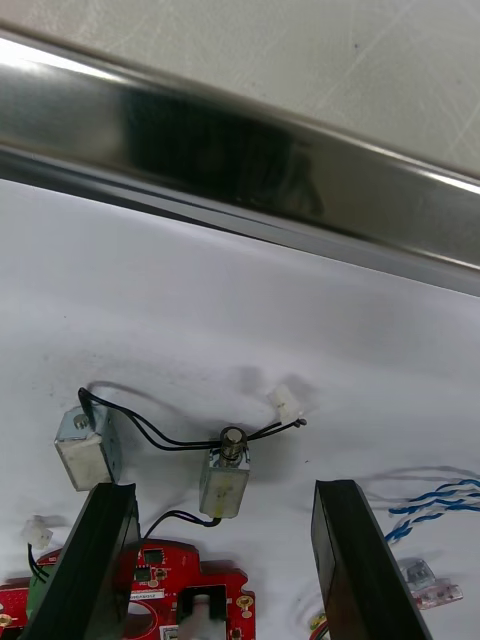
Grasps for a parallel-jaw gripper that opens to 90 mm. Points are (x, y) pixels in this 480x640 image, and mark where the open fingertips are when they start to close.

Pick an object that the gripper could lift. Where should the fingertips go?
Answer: [[163, 460], [283, 463]]

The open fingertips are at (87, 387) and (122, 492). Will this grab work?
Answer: Yes

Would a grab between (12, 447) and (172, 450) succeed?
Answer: Yes

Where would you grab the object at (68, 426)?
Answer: [[27, 451], [158, 439]]

